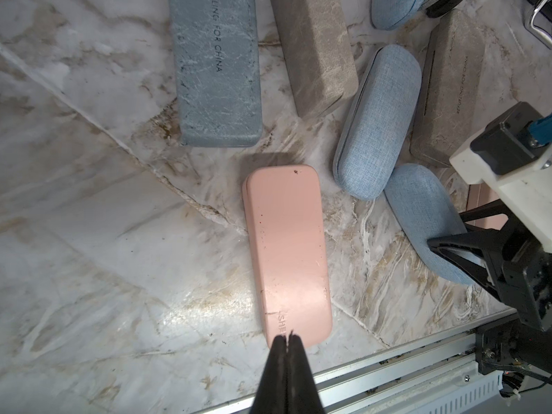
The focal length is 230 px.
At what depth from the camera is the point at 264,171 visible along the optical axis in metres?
0.20

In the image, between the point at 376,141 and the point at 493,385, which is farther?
the point at 493,385

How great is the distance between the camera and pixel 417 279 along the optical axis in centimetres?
29.6

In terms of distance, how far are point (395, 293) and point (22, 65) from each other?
15.72 inches

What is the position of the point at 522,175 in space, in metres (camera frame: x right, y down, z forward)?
(0.162, -0.019, 0.143)

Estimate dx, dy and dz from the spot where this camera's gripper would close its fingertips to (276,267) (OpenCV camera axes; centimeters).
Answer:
(-0.5, -0.3, 11.1)

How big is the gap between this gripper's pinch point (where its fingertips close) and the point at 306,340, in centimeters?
13.9

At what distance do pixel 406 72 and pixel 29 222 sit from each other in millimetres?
352

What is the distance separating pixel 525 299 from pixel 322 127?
0.697ft

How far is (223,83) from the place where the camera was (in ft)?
0.61

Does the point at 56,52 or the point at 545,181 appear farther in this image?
the point at 56,52

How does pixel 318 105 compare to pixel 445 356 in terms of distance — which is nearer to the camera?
pixel 318 105

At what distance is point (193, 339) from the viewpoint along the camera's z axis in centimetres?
21.4

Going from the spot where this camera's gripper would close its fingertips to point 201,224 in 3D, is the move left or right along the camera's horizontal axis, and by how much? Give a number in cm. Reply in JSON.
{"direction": "left", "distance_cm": 7.2}

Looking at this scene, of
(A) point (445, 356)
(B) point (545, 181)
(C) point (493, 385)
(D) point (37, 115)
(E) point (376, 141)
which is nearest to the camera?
(B) point (545, 181)

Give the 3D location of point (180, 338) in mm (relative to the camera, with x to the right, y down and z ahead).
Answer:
(-85, 111, 211)

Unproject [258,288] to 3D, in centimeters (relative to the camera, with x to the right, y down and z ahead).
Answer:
(-1.5, 7.0, 21.2)

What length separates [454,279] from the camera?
253 mm

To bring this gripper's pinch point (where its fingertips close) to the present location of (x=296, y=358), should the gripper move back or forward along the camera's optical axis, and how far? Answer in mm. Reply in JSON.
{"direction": "back", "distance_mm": 17}

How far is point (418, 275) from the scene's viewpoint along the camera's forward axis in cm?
29.6

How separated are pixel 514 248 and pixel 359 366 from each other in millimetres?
200

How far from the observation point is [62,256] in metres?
0.18

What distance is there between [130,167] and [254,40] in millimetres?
139

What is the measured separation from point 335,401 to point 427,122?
12.69 inches

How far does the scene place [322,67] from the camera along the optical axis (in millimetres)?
192

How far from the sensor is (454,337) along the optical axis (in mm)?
326

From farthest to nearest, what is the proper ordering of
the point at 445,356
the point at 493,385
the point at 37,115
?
the point at 493,385
the point at 445,356
the point at 37,115
